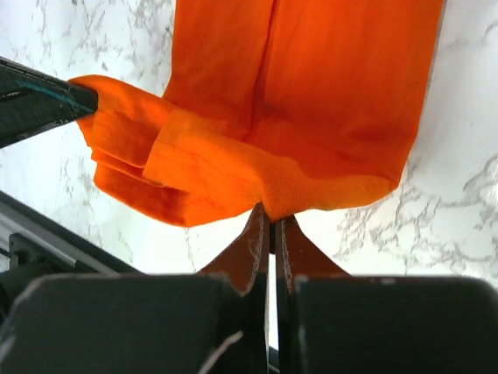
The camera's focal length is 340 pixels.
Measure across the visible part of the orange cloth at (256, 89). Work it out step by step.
Physical span: about 20.8 cm
Opposite edges: (95, 89), (424, 89)
Apparent span = 424 - 95 = 329 px
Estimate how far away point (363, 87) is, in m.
0.233
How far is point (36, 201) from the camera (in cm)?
47.8
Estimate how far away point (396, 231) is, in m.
0.244
